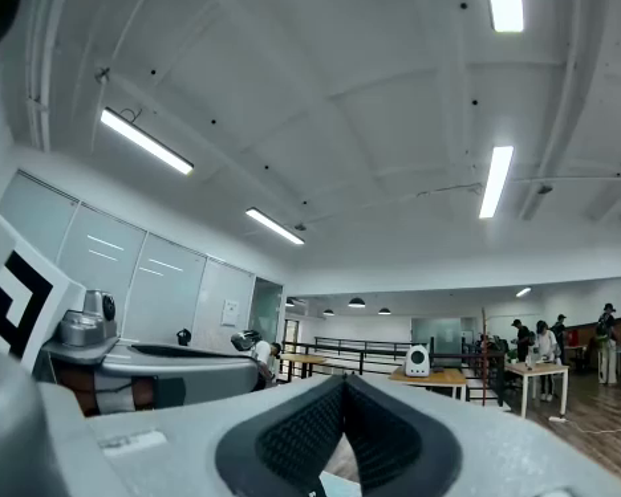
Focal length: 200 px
Prompt: Roughly how far is the surface at (426, 155) from the surface at (179, 215) in the actual scene? Reply in plain English.
Response: Around 3.85m.

Prompt: Depth to the surface at (179, 215), please. Reply in plain English.
Response: I'd say 3.15m.

Prompt: Which is closer to where the photo was taken from, the surface at (220, 202) or the surface at (174, 225)? Reply in plain English.
Response: The surface at (174, 225) is closest.

Prompt: Of the two, the surface at (401, 247) and the surface at (447, 137), which one is farther back? Reply in plain English.
Response: The surface at (401, 247), I'd say.

Prompt: Relative to the camera, is the surface at (426, 155) farther off than the surface at (434, 247)? Reply YES or NO.
Response: NO

